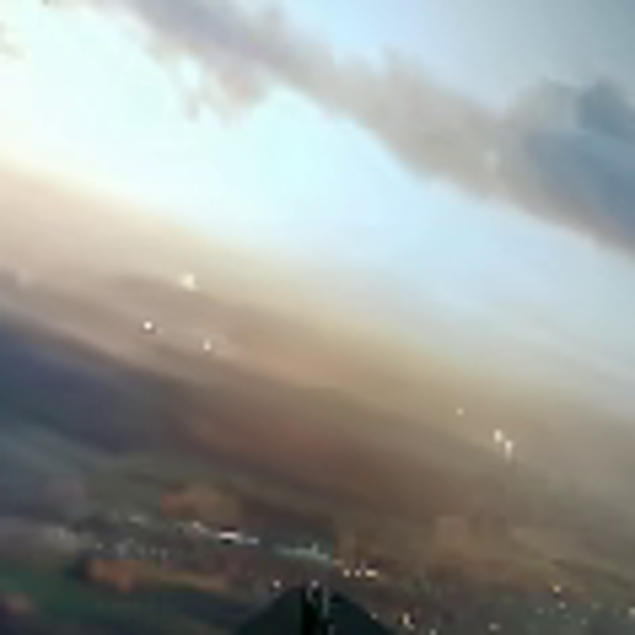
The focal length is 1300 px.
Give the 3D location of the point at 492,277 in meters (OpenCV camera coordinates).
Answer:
(0.074, -0.017, 0.555)

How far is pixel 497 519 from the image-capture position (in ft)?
1.840

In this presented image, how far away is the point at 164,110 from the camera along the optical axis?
1.546ft

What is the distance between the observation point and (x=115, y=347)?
463 mm

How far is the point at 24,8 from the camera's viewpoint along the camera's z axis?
442 millimetres

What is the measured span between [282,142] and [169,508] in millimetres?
145

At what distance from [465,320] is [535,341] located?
4.1cm

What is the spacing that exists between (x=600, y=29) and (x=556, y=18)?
0.084ft

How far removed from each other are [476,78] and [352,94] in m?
0.063

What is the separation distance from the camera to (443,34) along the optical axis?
21.14 inches

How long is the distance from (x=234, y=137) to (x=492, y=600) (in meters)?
0.231

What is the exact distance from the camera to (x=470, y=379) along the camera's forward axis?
21.67 inches

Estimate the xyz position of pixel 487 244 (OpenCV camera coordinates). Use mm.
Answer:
(72, -31, 553)

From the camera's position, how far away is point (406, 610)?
534 mm

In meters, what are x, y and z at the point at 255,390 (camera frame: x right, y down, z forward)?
(-0.024, 0.028, 0.495)

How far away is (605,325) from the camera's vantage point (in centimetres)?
59.2

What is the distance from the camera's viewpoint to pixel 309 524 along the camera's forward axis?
1.668ft

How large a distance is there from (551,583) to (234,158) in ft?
0.799
